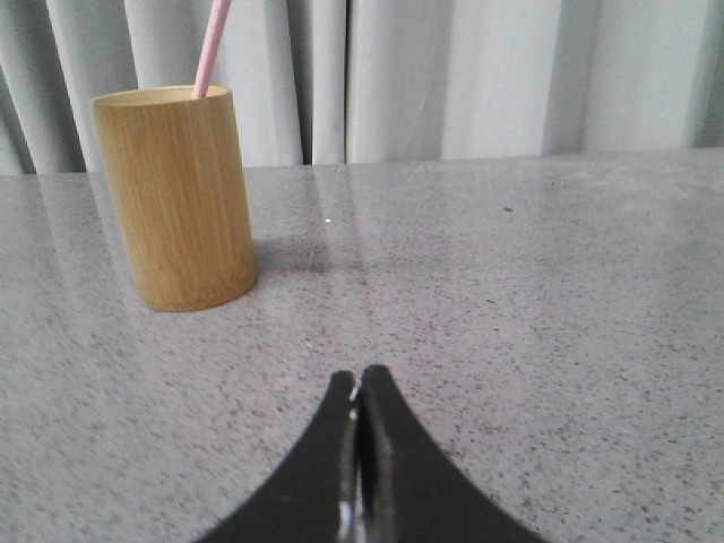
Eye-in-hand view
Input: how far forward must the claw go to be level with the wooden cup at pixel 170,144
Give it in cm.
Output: Approximately 21.2 cm.
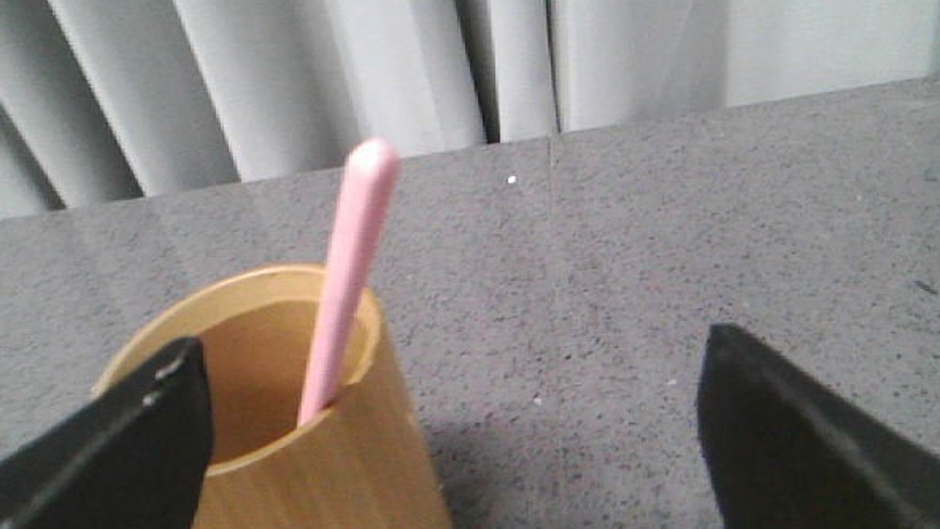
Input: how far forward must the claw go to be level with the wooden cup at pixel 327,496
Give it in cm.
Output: Approximately 6.0 cm.
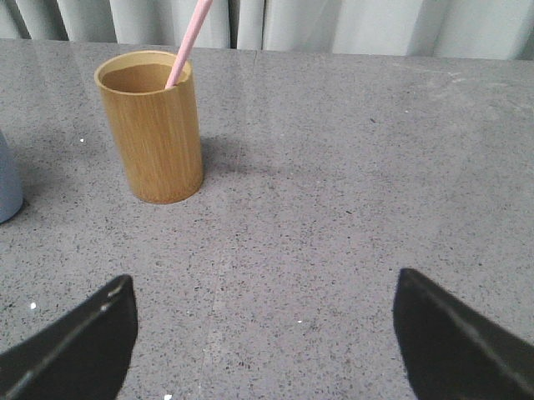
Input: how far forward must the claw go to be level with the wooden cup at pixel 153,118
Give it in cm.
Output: Approximately 24.6 cm.
